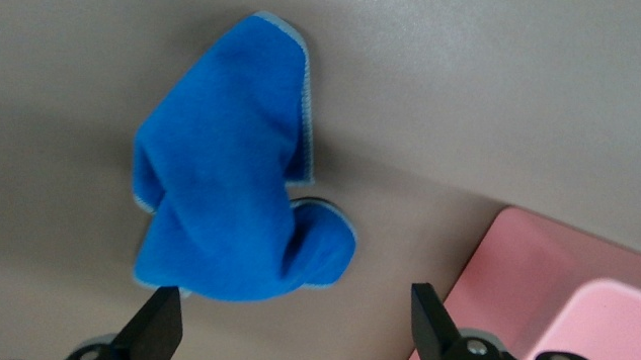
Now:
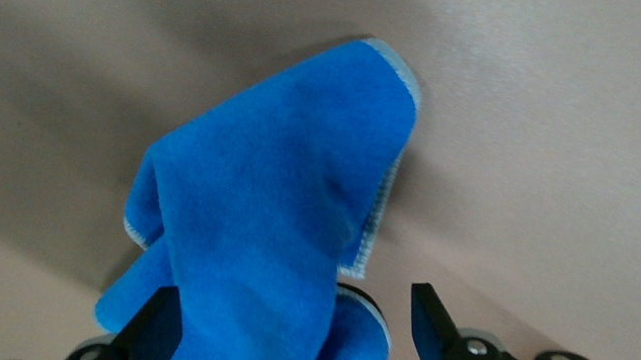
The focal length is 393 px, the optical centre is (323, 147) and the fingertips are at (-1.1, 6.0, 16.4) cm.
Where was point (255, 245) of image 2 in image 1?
[220, 167]
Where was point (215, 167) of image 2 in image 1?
[180, 126]
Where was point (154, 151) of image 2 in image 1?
[139, 133]
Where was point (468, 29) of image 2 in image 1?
out of view
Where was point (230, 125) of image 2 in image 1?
[182, 96]
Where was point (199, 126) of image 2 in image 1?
[164, 104]
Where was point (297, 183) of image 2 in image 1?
[234, 115]
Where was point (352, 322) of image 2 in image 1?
[314, 216]
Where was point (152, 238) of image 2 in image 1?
[158, 202]
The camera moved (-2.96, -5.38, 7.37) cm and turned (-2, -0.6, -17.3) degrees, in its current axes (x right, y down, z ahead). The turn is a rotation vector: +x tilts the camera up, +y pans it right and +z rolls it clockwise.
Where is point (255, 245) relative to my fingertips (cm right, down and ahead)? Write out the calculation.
Match in image 1: (220, 167)
Lens distortion: small
Corrected for the turn = (220, 167) rotated by (2, 0.6, 17.3) degrees = (225, 123)
Shift in y = 123 − 245 = -122 px
Pixels from centre = 123 − 147 = -24 px
Depth = (focal length × move down − pixels from centre × move ahead) ÷ shift = (393 × (-5.38) − (-24) × 7.37) ÷ (-122) = (-2114.34 − (-176.88)) ÷ (-122) = -1937.46 ÷ (-122) = 15.9 cm
Right of the camera = (x − centre x) × depth ÷ focal length = (255 − 323) × 15.9 ÷ 393 = -2.8 cm
Down from the camera = (y − centre y) × depth ÷ focal length = (245 − 147) × 15.9 ÷ 393 = 4.0 cm
Offset = (right, down, depth) − fingertips = (-2.8, 4.0, 15.9) − (-1.1, 6.0, 16.4) = (-1.7, -2.0, -0.5) cm
If I closed now, would that point be between the fingertips? no
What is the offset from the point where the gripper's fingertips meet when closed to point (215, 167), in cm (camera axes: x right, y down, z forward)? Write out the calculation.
Match in image 1: (180, 126)
Lens distortion: small
Corrected for the turn = (180, 126) rotated by (2, 0.6, 17.3) degrees = (199, 71)
Shift in y = 71 − 167 = -96 px
Pixels from centre = 71 − 147 = -76 px
Depth = (focal length × move down − pixels from centre × move ahead) ÷ shift = (393 × (-5.38) − (-76) × 7.37) ÷ (-96) = (-2114.34 − (-560.12)) ÷ (-96) = -1554.22 ÷ (-96) = 16.2 cm
Right of the camera = (x − centre x) × depth ÷ focal length = (215 − 323) × 16.2 ÷ 393 = -4.5 cm
Down from the camera = (y − centre y) × depth ÷ focal length = (167 − 147) × 16.2 ÷ 393 = 0.8 cm
Offset = (right, down, depth) − fingertips = (-4.5, 0.8, 16.2) − (-1.1, 6.0, 16.4) = (-3.4, -5.2, -0.2) cm
If I closed now, would that point be between the fingertips? no
